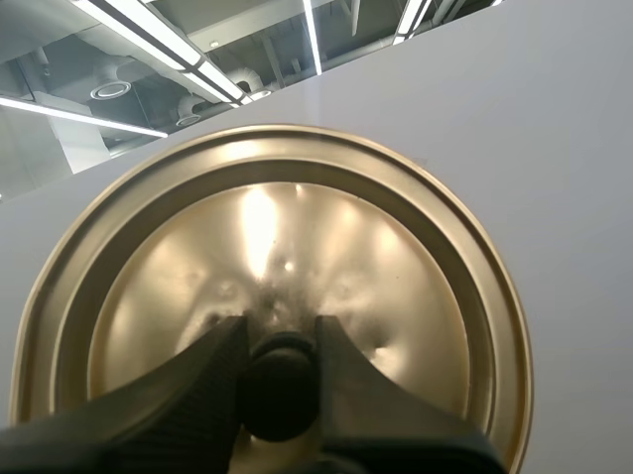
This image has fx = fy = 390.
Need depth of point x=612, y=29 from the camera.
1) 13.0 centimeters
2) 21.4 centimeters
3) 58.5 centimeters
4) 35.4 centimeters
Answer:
4
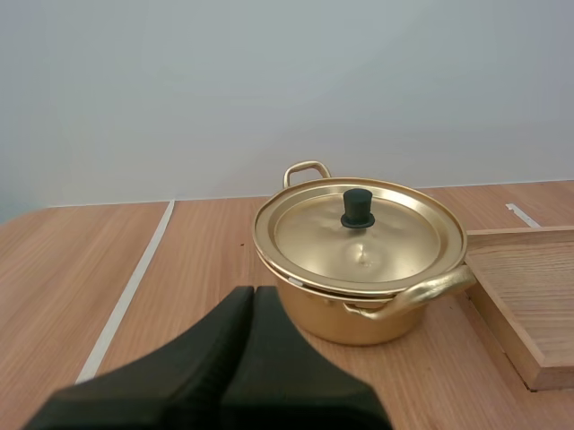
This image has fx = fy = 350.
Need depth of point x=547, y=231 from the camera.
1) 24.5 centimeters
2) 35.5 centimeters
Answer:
2
